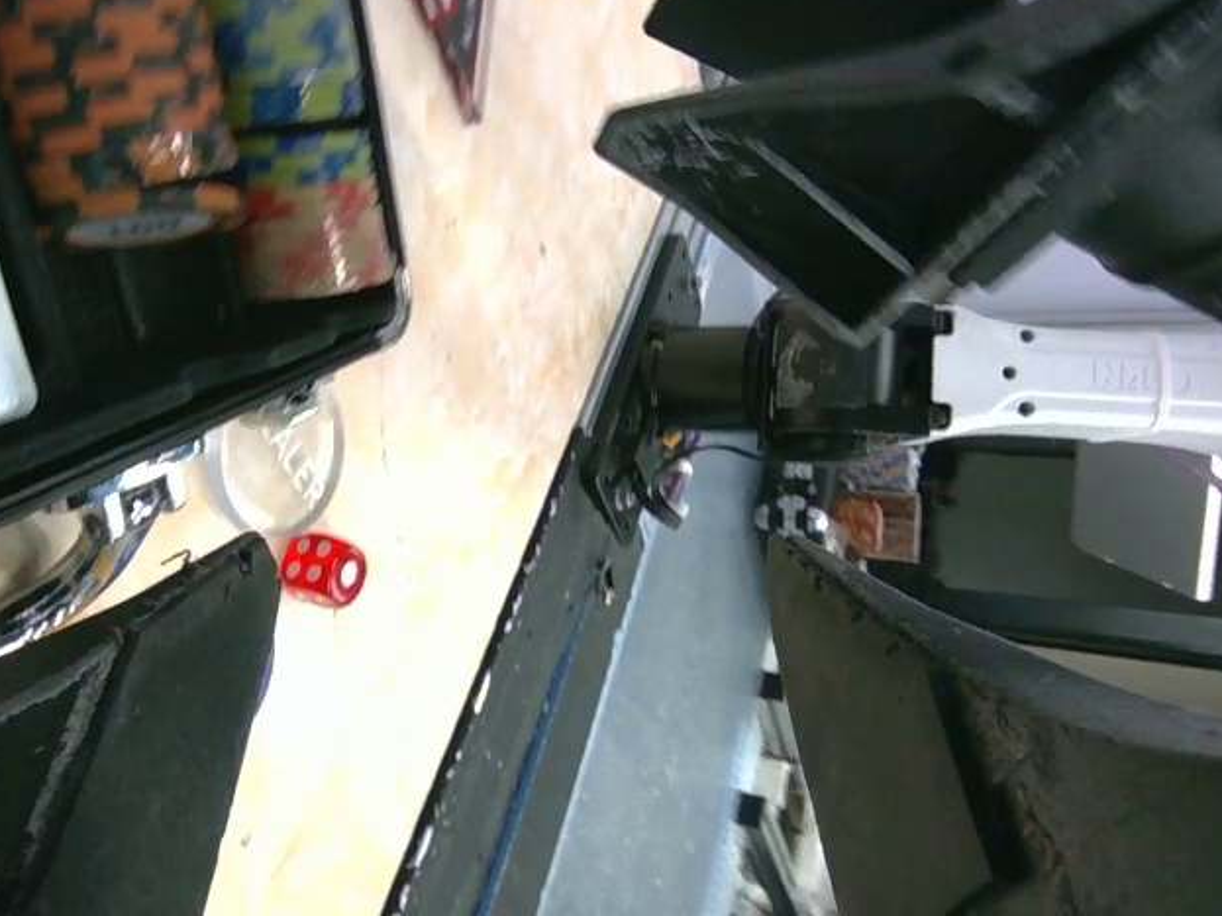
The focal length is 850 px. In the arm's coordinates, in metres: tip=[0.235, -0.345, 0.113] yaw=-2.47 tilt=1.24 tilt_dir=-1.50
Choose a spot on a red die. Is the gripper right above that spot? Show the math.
Red die: at (324, 563)
Going straight down, the gripper lands at: (147, 530)
Offset right in the picture ≈ 0.050 m
Offset up in the picture ≈ -0.012 m
Picture right, in the arm's axes = (cos(yaw), sin(yaw)) = (cos(-2.47), sin(-2.47)) = (-0.783, -0.622)
Picture up, in the arm's axes = (-sin(yaw), cos(yaw)) = (0.622, -0.783)
Move = offset right * picture right + offset up * picture up = 0.050 * (-0.783, -0.622) + (-0.012) * (0.622, -0.783) = (-0.047, -0.022) m
New position = tip + move = (0.235, -0.345) + (-0.047, -0.022) = (0.188, -0.367) m
Distance to move = sqrt((-0.047)^2 + (-0.022)^2) = 0.052 m
Lined up (within 0.02 m)? 0.052 >= 0.02, so no
